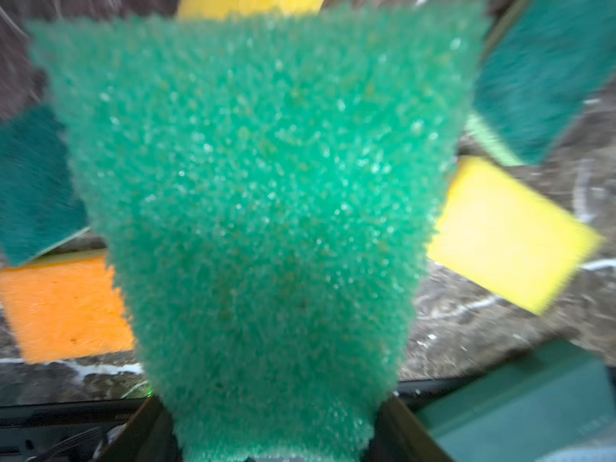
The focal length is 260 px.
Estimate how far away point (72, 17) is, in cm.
15.5
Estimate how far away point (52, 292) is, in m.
0.18
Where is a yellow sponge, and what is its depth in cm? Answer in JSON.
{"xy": [509, 239], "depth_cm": 18.5}
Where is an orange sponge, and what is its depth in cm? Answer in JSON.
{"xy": [62, 303], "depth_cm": 17.9}
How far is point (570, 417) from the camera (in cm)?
21.5
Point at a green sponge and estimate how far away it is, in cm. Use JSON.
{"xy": [8, 177], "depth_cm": 15.7}
